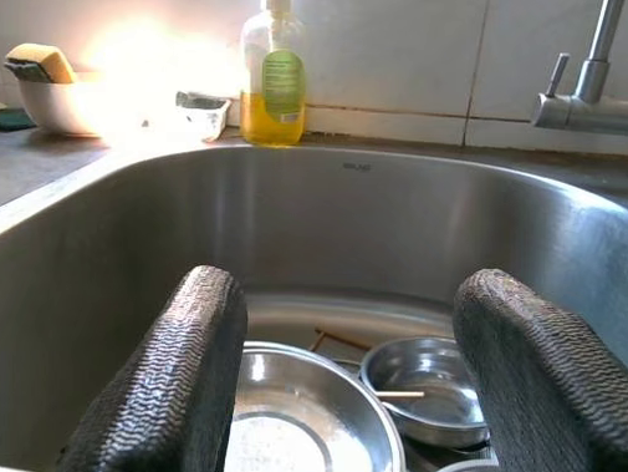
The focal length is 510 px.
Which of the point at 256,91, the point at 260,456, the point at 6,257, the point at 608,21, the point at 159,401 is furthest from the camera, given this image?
the point at 256,91

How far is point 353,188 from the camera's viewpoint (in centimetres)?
55.8

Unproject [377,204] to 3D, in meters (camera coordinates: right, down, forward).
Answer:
(0.070, -0.034, 0.560)

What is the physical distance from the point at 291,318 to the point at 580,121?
0.350 m

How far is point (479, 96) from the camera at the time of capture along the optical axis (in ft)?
1.878

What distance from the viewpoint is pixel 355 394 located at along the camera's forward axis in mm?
383

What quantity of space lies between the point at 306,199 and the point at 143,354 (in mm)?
500

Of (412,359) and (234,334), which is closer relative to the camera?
(234,334)

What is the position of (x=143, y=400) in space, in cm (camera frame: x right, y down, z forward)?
(-2.0, 2.0, 6.0)

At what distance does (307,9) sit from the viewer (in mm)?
561

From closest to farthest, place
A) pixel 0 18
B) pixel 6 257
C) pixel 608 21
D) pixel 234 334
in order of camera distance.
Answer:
pixel 234 334 → pixel 6 257 → pixel 608 21 → pixel 0 18

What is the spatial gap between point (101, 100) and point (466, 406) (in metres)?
0.468

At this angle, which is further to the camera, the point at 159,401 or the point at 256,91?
the point at 256,91

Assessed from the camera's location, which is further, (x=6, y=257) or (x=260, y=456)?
(x=260, y=456)

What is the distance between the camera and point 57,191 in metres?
0.367

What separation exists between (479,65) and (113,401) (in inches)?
22.81

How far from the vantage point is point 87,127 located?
1.718ft

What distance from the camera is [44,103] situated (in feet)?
1.663

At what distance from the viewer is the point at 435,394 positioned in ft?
1.527

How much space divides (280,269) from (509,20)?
0.364 meters

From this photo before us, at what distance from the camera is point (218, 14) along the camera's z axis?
573 millimetres

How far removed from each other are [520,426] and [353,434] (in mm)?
320

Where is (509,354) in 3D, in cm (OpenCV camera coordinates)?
(3.1, 1.9, 8.0)
